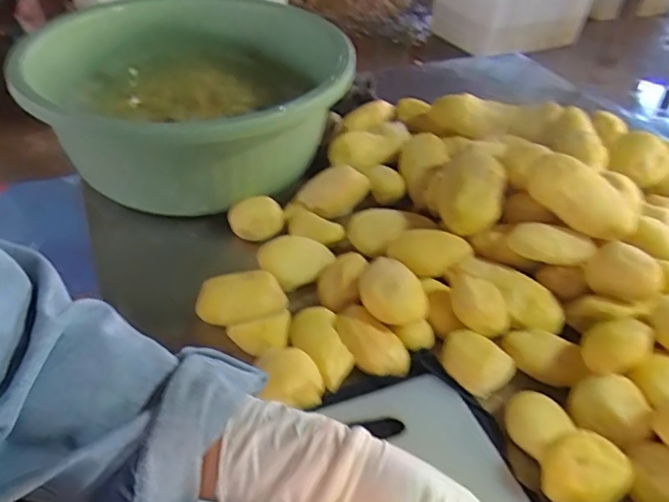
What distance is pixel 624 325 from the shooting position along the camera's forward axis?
514 mm

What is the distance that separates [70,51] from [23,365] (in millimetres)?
602

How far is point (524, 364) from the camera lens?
545mm

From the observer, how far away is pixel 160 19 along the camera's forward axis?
0.823 m

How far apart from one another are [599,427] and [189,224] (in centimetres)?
49.4

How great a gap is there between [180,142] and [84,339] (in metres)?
0.281

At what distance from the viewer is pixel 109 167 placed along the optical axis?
62.7cm

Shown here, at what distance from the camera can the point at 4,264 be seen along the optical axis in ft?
0.985

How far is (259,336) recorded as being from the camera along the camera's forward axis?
0.521 m

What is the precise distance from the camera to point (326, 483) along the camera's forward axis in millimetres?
293

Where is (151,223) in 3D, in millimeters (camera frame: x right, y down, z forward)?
(-231, -35, 692)

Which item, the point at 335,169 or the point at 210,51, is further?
the point at 210,51

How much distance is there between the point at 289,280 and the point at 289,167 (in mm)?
170

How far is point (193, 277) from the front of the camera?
0.668 m

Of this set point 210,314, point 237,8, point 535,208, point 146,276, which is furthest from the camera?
point 237,8

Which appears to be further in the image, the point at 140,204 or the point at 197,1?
the point at 197,1

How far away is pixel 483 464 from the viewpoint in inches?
18.20

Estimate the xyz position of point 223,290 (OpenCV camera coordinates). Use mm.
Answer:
(-115, 41, 566)

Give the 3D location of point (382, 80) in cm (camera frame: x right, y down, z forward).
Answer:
(9.2, -32.4, 106.0)

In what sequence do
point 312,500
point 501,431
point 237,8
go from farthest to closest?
point 237,8 → point 501,431 → point 312,500

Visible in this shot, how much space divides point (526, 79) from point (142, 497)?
3.579ft
